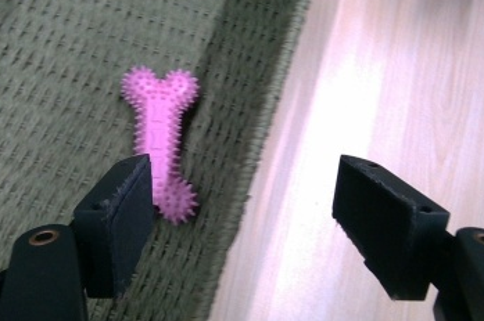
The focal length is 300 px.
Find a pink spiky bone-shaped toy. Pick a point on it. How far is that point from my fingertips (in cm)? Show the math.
Where the fingertips would meet: pixel (243, 176), depth ≈ 11.4 cm
Pink spiky bone-shaped toy: pixel (162, 139), depth ≈ 21.6 cm
Ahead = object depth - fingertip depth = 21.6 - 11.4 = 10.2 cm
Right of the fingertips ≈ -4.9 cm
Down from the fingertips ≈ -2.0 cm
Distance = √(ahead² + right² + down²) = √(10.2² + (-4.9)² + (-2.0)²) = 11.5 cm
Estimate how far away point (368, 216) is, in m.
0.08
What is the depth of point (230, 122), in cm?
25.3
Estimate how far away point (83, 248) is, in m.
0.07
